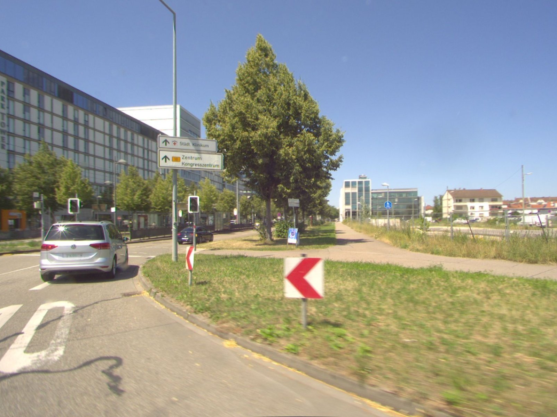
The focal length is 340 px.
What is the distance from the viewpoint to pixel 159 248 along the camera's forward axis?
912 inches

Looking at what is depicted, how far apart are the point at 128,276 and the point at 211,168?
5.50 metres

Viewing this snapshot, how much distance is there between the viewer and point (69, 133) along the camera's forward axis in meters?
70.7

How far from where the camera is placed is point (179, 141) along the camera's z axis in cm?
1607

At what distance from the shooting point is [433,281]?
27.7ft

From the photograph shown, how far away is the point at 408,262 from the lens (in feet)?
42.6

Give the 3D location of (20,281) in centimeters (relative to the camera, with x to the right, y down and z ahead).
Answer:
(-699, 191, 962)

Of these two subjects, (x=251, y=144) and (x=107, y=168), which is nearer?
(x=251, y=144)

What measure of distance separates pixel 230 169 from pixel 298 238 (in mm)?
9456

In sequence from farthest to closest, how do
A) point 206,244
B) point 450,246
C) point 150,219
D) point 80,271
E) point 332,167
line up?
point 150,219
point 206,244
point 332,167
point 450,246
point 80,271

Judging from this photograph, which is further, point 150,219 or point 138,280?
point 150,219

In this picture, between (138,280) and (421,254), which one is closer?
(138,280)

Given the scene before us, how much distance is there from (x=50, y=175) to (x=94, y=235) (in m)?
49.3

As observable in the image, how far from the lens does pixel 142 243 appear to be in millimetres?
28072

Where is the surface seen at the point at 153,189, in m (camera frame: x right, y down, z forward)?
(-25.21, -3.77, 70.68)

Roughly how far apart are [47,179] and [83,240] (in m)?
49.0

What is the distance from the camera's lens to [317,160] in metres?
22.8

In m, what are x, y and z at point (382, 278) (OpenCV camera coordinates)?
(2.74, 1.79, 8.86)

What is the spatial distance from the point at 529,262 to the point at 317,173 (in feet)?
43.0

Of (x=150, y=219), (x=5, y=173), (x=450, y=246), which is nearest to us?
(x=450, y=246)

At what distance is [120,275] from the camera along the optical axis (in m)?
10.7

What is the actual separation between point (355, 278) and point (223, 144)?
14.7 meters

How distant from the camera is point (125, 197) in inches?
1959
